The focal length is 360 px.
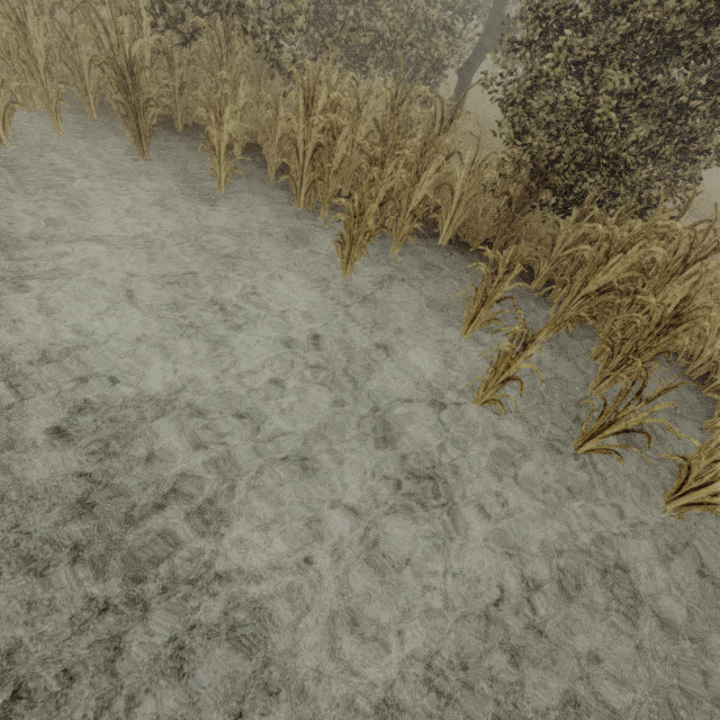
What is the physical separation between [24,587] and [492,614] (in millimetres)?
2876

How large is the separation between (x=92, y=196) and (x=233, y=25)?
13.1ft

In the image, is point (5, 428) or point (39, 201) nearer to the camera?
point (5, 428)

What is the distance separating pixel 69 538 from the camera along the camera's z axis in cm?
223

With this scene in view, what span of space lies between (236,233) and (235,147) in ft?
8.66

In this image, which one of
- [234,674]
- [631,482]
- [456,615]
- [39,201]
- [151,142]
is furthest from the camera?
[151,142]

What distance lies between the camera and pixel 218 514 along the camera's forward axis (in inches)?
98.9

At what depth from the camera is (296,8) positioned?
19.7 ft

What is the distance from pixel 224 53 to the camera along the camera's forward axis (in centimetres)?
615

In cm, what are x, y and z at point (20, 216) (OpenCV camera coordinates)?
(-388, -164, 412)

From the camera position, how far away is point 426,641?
2.29 metres

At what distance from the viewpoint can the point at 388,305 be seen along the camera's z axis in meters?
4.60

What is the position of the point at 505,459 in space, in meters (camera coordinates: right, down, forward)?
(1.37, 0.94, 3.38)

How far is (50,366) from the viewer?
298 cm

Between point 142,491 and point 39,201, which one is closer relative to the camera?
point 142,491

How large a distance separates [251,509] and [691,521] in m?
3.99

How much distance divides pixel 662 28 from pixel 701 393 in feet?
14.1

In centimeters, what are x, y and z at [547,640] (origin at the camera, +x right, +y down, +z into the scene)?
(127, 190, 244)

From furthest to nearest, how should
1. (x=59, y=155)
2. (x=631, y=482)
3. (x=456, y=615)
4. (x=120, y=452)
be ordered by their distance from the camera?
(x=59, y=155) > (x=631, y=482) > (x=120, y=452) > (x=456, y=615)

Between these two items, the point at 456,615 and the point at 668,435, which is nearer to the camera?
the point at 456,615

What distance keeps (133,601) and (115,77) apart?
6.73m

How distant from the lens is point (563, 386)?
169 inches

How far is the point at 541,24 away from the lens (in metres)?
4.96
